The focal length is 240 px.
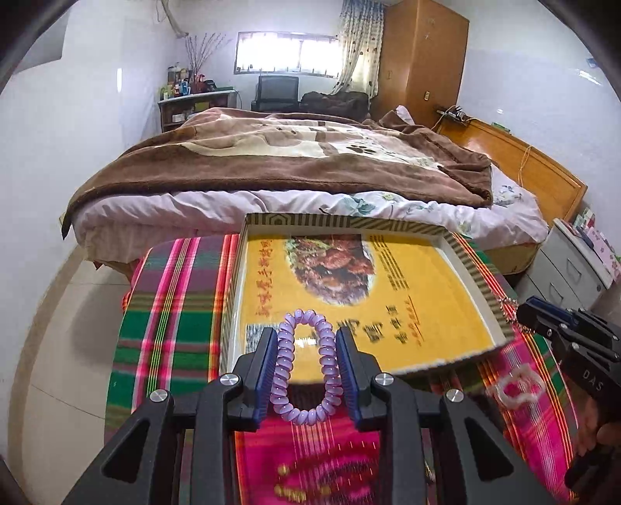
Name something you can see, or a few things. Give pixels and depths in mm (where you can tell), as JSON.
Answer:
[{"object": "bright plaid cloth", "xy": [170, 310], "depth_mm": 229}, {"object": "purple coil bracelet", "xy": [305, 365]}, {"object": "shallow box", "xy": [477, 306], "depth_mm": 276}, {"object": "bed", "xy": [271, 155], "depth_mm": 733}]

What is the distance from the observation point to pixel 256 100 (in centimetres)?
196.3

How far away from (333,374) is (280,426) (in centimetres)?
9.8

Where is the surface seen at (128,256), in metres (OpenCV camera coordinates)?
(-0.453, -0.039, 0.479)

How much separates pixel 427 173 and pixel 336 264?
85.8 centimetres

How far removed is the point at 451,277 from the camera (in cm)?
31.4

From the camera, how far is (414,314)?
0.842ft

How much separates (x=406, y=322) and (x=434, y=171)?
960 mm

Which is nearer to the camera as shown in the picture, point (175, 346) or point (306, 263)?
point (175, 346)

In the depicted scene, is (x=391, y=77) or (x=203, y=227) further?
(x=391, y=77)

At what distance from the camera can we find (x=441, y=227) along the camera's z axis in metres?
0.357

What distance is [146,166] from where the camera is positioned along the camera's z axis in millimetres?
514

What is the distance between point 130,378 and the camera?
16.4 centimetres

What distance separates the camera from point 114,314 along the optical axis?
73.9 centimetres

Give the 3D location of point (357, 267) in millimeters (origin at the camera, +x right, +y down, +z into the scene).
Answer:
(64, -6, 303)

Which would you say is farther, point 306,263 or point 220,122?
point 220,122

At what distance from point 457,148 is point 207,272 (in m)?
1.573

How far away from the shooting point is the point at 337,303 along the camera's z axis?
0.257 metres
